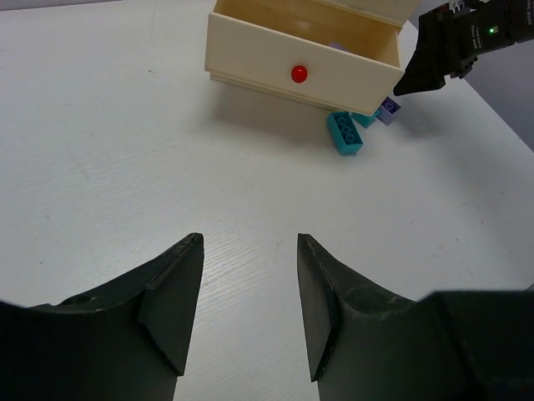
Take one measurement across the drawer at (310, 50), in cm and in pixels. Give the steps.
True size ≈ 22.0 cm
Edges: (208, 25), (402, 73)
Size in pixels = √((402 − 208)² + (73 − 25)²) = 200 px
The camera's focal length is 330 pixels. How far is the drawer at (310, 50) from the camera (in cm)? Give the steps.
Depth = focal length × true size / size in pixels = 330 × 22.0 / 200 = 36.3 cm
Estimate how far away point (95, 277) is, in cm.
34.5
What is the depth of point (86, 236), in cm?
36.2
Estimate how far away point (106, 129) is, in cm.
43.0
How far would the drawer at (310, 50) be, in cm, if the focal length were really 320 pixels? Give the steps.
Depth = focal length × true size / size in pixels = 320 × 22.0 / 200 = 35.2 cm
